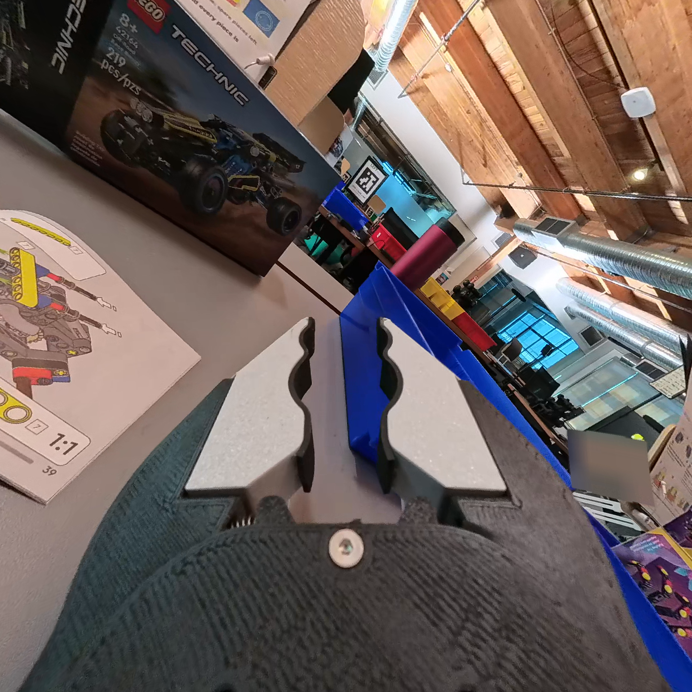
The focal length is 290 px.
Input: How far from the camera would you say the blue bin at (359, 360) is (millimeters)? Number only.
Output: 312
Input: distance from camera to the dark pink cup at (426, 254) (millimeters)? Number only.
Output: 487
Input: Compute the norm of the vector from the point at (609, 202) to the blue bin at (359, 360). Report lengths in millimeters. Number only.
Output: 5567
Input: Camera distance of the point at (12, 147) (millimeters)? Number only.
Output: 202
Input: Of the point at (80, 36) and the open booklet at (75, 337), which lies nearer to the camera?
Output: open booklet at (75, 337)
Input: Is the point at (649, 95) or the point at (573, 685) the nearer one?
Output: point at (573, 685)
